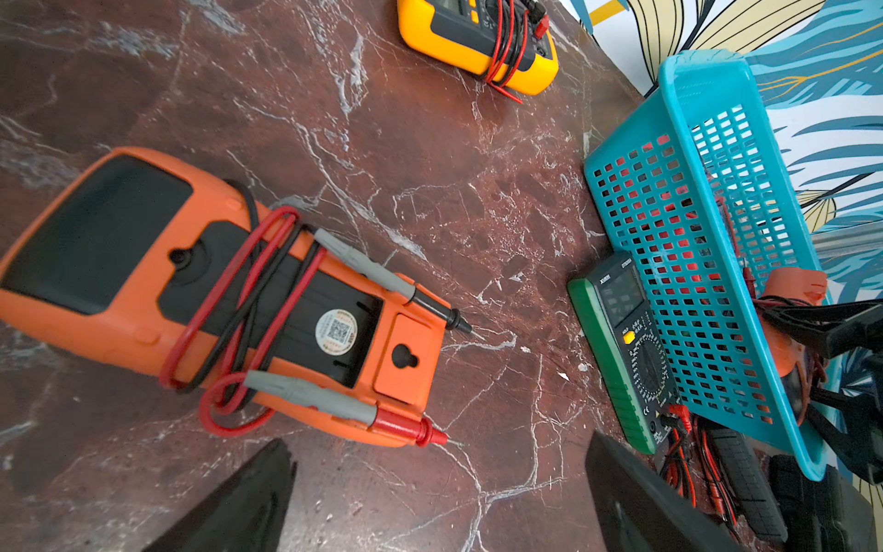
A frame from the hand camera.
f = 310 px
**Trimming a strip off just one side edge, which side, left or right, would you crop to cut out the green-edged multimeter located at 611,305 but keep the orange multimeter located at 111,269?**
right

**After turning this image 90 degrees to the right, is the green-edged multimeter located at 611,305 in the bottom or top half?**
bottom

**If you cut the picture in two and binned the half with the orange multimeter located at 111,269, which half, right or left, did you bin?**
left

**If the true camera distance of the orange multimeter located at 111,269 were mistakenly recorded as the distance of the green-edged multimeter located at 611,305, would the recorded value for the green-edged multimeter located at 611,305 be too high or too low?**
too low

